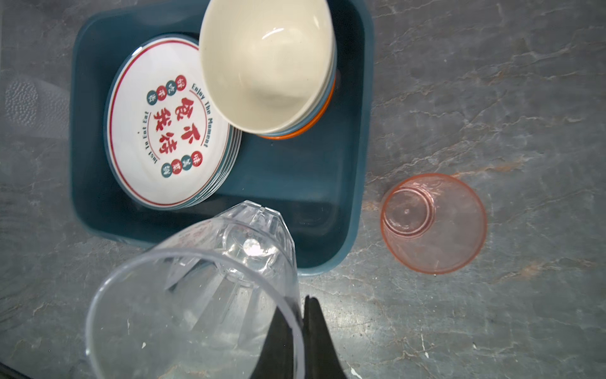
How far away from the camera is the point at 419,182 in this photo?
235 mm

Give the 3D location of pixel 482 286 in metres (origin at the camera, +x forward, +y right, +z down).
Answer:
(0.223, 0.197, 0.097)

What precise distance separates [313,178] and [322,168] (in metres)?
0.015

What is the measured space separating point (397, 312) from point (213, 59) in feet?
1.021

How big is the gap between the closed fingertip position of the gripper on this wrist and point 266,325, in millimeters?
43

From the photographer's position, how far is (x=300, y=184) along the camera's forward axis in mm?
263

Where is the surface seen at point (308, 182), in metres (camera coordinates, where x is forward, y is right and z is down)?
(0.260, 0.015, -0.006)

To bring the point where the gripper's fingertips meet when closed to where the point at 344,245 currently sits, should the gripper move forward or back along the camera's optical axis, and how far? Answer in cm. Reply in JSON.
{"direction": "forward", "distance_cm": 9.1}

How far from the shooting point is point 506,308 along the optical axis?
21.8cm

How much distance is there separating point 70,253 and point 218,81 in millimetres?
424

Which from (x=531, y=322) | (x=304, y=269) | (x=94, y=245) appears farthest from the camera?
(x=94, y=245)

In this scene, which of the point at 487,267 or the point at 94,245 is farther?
the point at 94,245

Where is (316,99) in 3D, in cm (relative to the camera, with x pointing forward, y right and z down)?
(16.0, 1.5, -6.3)

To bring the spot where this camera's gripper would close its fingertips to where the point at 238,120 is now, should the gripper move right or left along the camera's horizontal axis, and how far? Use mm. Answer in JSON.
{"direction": "left", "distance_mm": 49}

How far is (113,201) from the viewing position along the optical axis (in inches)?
11.80

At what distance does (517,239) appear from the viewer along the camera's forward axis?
0.215 m

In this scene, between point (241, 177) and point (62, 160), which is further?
point (62, 160)

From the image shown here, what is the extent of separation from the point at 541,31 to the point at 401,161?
17.0 cm

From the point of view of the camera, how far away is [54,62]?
370 millimetres

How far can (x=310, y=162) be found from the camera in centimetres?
25.9

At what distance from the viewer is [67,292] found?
37.6 centimetres

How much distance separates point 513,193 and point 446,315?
0.139m

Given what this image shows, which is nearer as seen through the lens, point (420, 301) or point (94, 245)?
point (420, 301)

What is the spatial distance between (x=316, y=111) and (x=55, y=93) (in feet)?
1.184

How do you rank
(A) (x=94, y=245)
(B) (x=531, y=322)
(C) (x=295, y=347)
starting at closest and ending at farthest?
(C) (x=295, y=347), (B) (x=531, y=322), (A) (x=94, y=245)

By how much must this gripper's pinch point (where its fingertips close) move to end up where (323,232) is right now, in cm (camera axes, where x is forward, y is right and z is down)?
(16.0, 3.4, -0.1)

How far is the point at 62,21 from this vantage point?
0.363 metres
